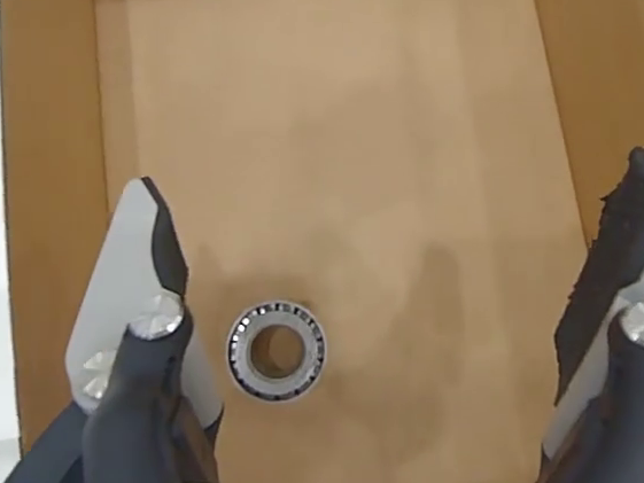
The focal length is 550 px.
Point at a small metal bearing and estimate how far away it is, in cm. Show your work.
Location: (278, 313)
Endpoints: (276, 301), (276, 402)
Apparent span = 402 - 301 = 101 px
Physical span ≈ 3.7 cm
Distance from the camera = focal length · physical span / apparent span = 550 · 3.7 / 101 = 20.1 cm
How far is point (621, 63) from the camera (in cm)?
20.1
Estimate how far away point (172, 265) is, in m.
0.103
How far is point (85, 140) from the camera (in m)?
0.211
